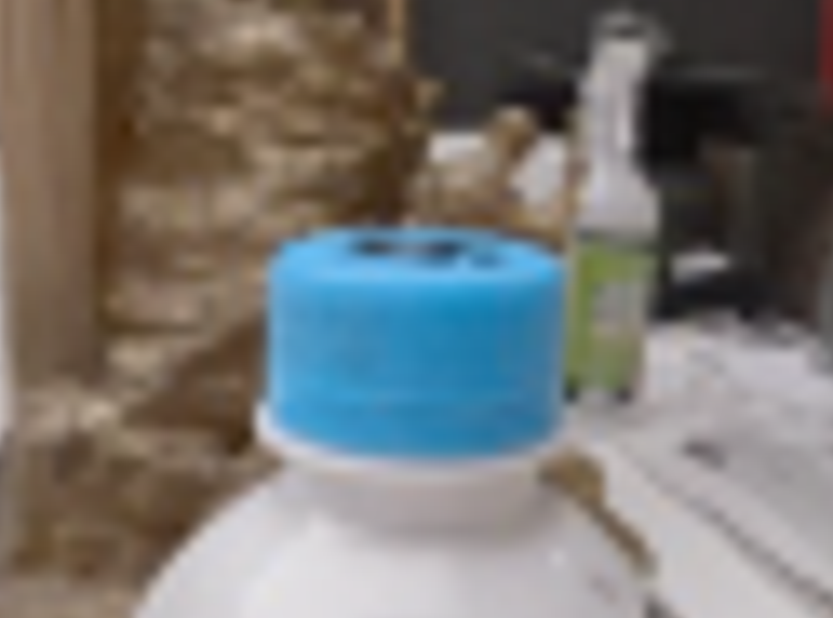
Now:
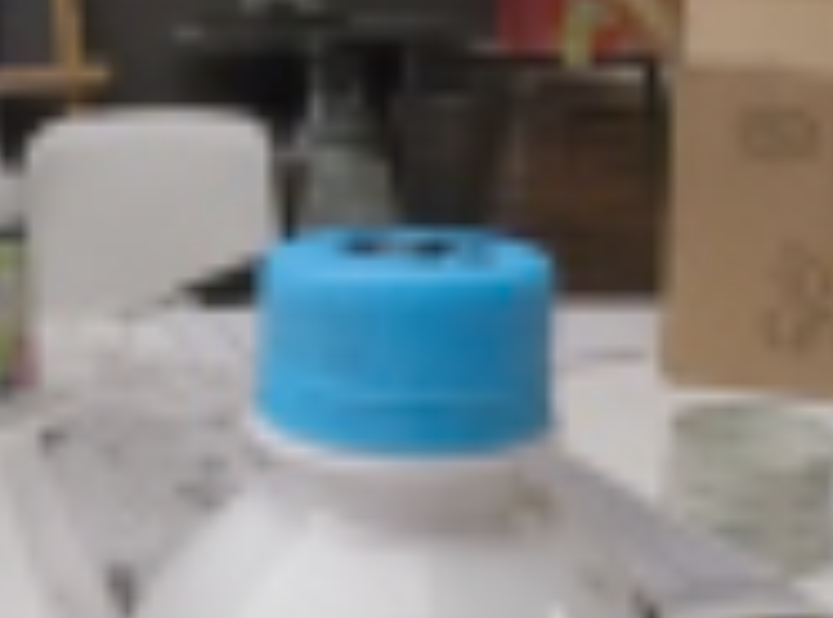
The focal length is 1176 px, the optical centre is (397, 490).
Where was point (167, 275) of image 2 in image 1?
hidden
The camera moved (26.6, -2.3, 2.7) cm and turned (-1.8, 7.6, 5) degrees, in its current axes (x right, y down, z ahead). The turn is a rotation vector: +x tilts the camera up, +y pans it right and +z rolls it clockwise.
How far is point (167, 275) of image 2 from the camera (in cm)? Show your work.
In image 1: hidden, so can't triangulate
Depth by eye ≈ 165.0 cm
